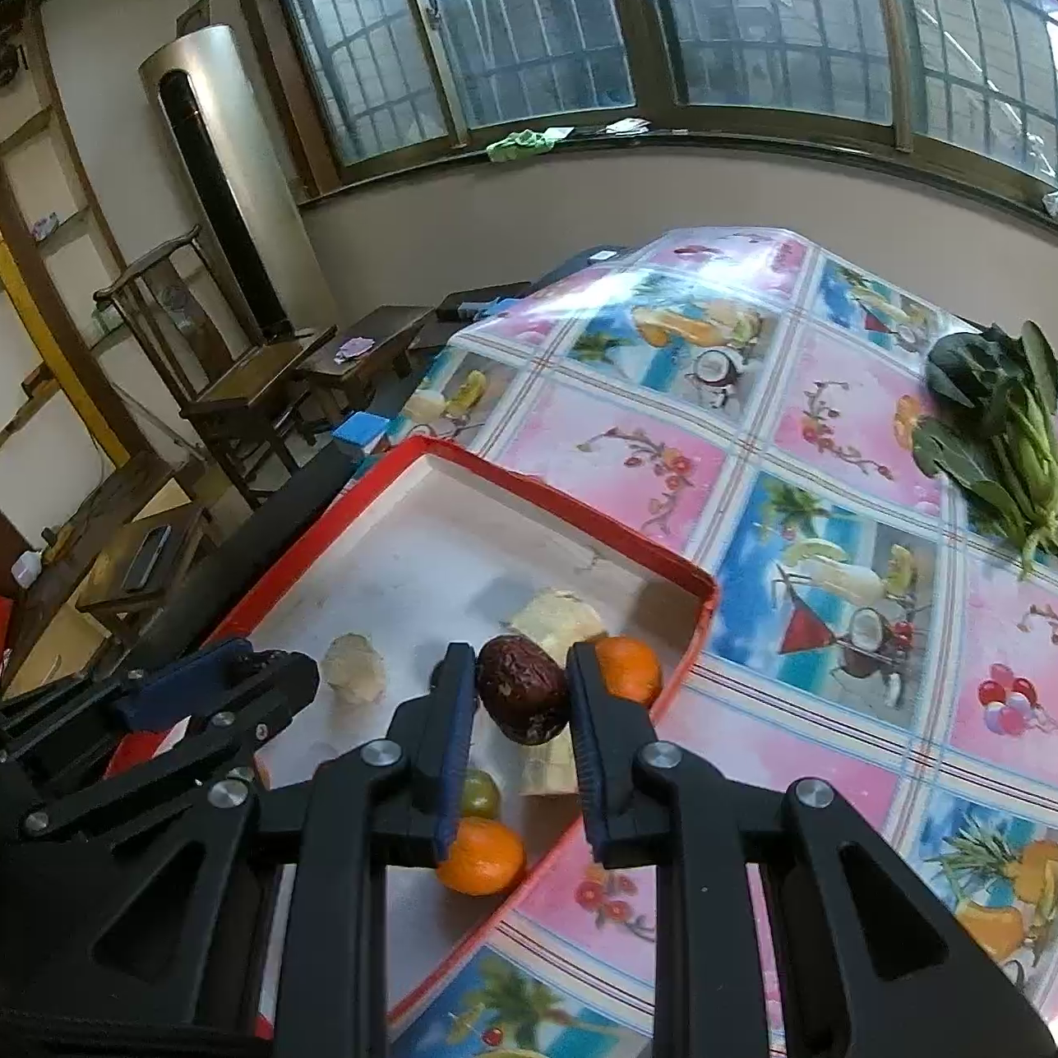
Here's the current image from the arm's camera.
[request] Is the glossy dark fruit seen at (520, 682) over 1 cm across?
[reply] Yes.
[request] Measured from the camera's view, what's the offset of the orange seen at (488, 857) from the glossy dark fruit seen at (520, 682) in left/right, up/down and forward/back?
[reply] Left by 1.0 cm, down by 7.5 cm, forward by 3.7 cm.
